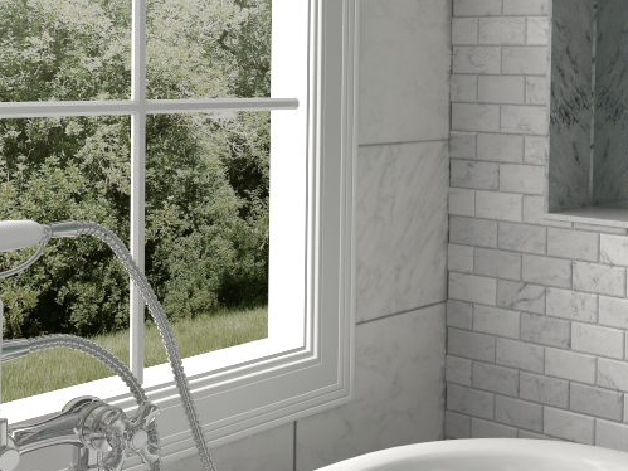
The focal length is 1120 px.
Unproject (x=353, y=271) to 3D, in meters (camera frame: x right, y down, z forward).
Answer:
(0.08, 0.08, 2.41)

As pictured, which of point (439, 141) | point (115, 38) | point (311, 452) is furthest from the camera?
point (115, 38)

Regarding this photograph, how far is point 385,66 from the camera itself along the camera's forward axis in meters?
2.42

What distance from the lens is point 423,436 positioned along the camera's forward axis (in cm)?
266

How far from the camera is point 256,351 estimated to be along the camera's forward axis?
2.30 metres

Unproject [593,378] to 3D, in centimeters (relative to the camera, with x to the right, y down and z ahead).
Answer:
(60, 31, 241)

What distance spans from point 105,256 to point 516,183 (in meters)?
6.04

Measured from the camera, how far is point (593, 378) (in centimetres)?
241

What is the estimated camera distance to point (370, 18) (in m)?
2.37

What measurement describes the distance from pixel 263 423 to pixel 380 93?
731 millimetres

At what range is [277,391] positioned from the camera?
90.3 inches

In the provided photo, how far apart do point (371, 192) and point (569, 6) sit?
61 centimetres

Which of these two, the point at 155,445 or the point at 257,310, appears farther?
the point at 257,310

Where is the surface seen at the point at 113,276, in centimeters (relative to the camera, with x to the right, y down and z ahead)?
(-142, 28, 829)

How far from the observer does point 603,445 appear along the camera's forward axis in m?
2.42

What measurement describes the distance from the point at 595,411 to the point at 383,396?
18.5 inches

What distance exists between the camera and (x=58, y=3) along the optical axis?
767 cm

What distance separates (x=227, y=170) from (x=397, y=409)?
21.3 ft

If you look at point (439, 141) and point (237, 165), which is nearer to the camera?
point (439, 141)

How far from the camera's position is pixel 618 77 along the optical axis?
248 cm

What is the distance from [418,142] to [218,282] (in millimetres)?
6574

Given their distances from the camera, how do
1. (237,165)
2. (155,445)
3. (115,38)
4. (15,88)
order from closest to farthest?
1. (155,445)
2. (15,88)
3. (115,38)
4. (237,165)

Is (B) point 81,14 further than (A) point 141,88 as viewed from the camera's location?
Yes
